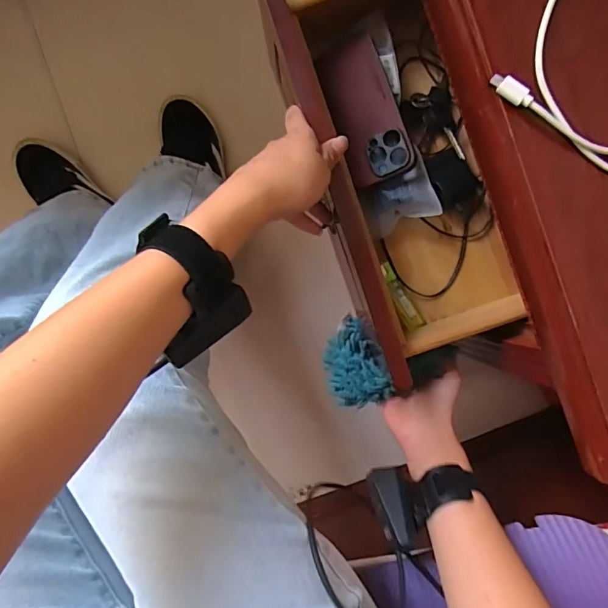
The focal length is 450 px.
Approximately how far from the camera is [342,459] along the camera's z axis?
0.829 meters

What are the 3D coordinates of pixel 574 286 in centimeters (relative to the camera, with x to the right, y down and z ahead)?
(16.6, -1.1, 27.8)

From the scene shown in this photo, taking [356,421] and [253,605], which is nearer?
[253,605]

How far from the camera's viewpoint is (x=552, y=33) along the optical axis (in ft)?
0.895

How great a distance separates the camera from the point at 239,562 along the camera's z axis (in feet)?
0.995

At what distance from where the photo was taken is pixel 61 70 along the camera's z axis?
0.821 meters

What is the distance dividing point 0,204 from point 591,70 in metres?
0.979

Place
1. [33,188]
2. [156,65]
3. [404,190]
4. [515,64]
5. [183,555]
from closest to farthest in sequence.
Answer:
[515,64]
[183,555]
[404,190]
[33,188]
[156,65]

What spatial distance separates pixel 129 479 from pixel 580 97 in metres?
0.378

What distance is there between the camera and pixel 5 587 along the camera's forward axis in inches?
11.93

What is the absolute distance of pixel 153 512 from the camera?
30.4cm

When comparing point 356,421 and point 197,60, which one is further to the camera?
point 197,60

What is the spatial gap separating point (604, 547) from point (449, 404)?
0.616 feet

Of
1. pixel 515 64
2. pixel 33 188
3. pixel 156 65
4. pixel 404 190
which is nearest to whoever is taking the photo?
pixel 515 64

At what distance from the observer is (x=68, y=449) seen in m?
0.213

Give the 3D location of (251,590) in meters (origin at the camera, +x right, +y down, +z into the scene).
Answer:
(-0.034, 0.188, 0.298)

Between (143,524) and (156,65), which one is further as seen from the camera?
(156,65)

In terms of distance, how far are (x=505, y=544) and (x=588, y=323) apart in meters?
0.202

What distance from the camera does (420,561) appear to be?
0.459 metres

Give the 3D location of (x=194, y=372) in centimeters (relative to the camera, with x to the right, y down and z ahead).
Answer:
(-10.4, 6.5, 42.7)

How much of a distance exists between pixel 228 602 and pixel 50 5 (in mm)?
959

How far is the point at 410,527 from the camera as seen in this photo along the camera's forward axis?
0.400 metres

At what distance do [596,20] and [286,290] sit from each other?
648 mm
